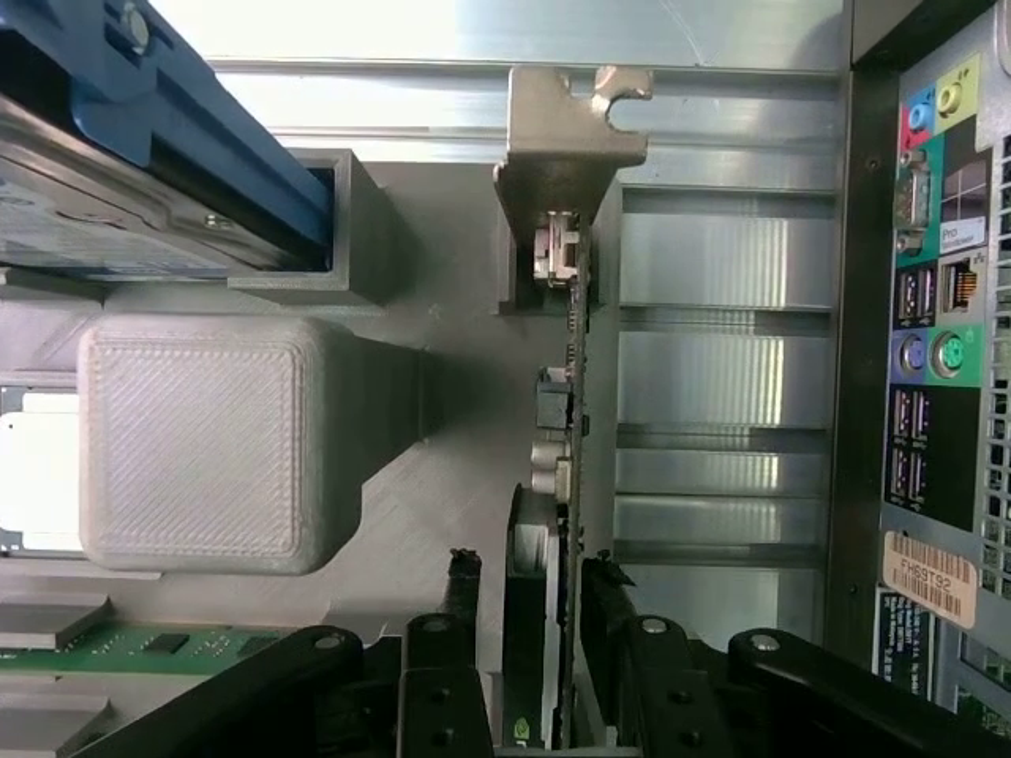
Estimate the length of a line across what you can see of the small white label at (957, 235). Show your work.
Actual size ~ 1.2 cm
Edge pixels: (940, 238), (985, 231)
Size in pixels = sqrt((985 - 940)**2 + (238 - 231)**2) = 46 px
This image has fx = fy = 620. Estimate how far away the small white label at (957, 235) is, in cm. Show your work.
Depth = focal length * actual size / size in pixels = 620 * 1.2 / 46 = 16.2 cm
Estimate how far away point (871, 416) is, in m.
0.192
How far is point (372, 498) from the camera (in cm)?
20.7
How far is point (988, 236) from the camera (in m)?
0.154
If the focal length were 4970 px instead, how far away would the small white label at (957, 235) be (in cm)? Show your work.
Depth = focal length * actual size / size in pixels = 4970 * 1.2 / 46 = 129.7 cm
